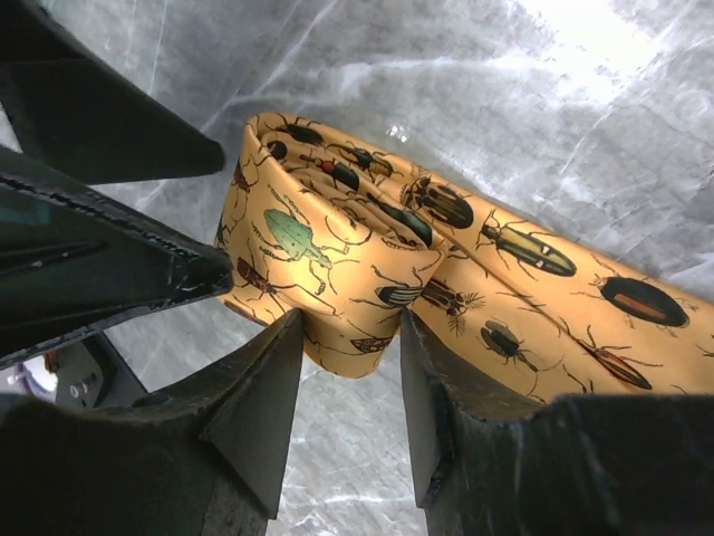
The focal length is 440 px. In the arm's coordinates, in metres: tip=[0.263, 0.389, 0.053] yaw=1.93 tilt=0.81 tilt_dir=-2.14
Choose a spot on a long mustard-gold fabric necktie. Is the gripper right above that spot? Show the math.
Long mustard-gold fabric necktie: pixel (338, 229)
Where the gripper would land: (349, 320)
Offset right in the image ≈ 0.006 m, ignoring height (the point only appears left of the landing spot because of the viewpoint)
Offset up in the image ≈ 0.034 m
Image right, in the arm's axes = (cos(yaw), sin(yaw)) = (cos(1.93), sin(1.93)) = (-0.352, 0.936)
Image up, in the arm's axes = (-sin(yaw), cos(yaw)) = (-0.936, -0.352)
Move = offset right · image right + offset up · image up = 0.006 · (-0.352, 0.936) + 0.034 · (-0.936, -0.352) = (-0.034, -0.006) m
Target = tip + move = (0.263, 0.389) + (-0.034, -0.006) = (0.229, 0.383) m
Length of the move = √((-0.034)² + (-0.006)²) = 0.035 m
Lined up (within 0.02 m)? 0.035 ≥ 0.02, so no
